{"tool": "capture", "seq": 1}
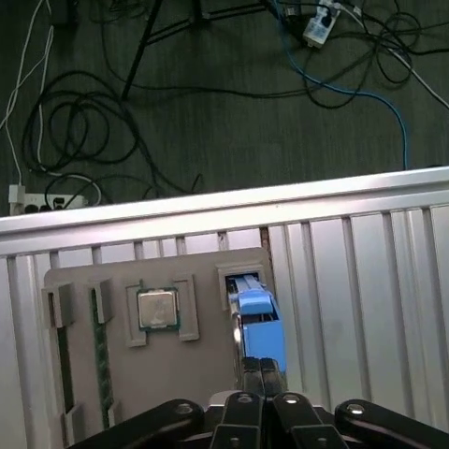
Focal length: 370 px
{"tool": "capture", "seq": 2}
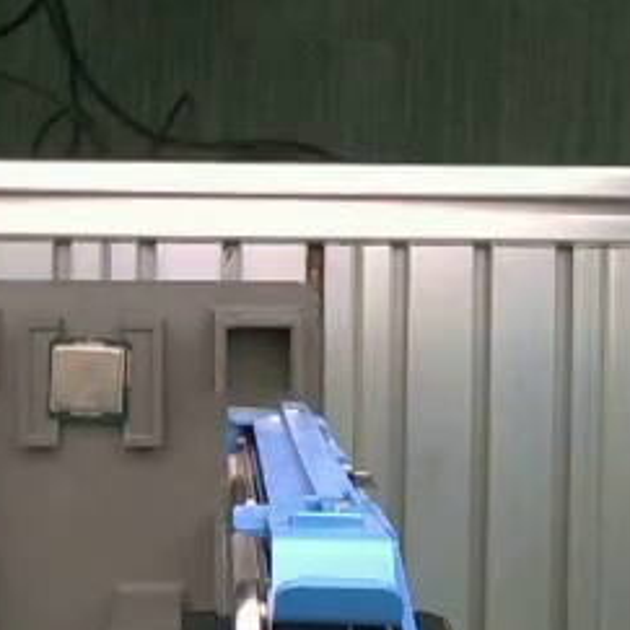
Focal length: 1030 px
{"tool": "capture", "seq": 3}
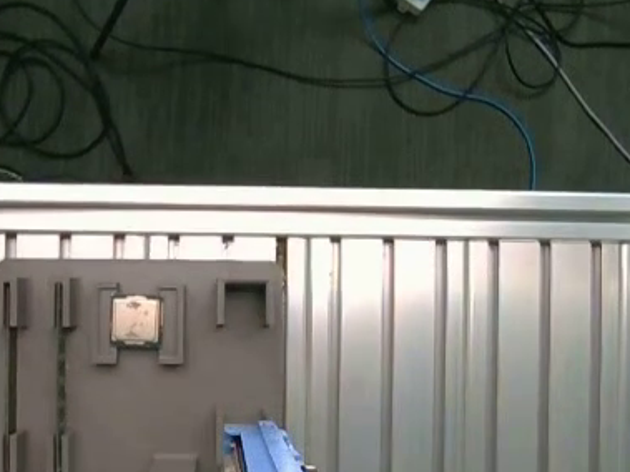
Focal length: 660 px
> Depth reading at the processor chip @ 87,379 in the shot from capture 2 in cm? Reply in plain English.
Somewhere near 46.6 cm.
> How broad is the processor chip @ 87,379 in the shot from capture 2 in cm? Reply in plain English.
Close to 3.4 cm.
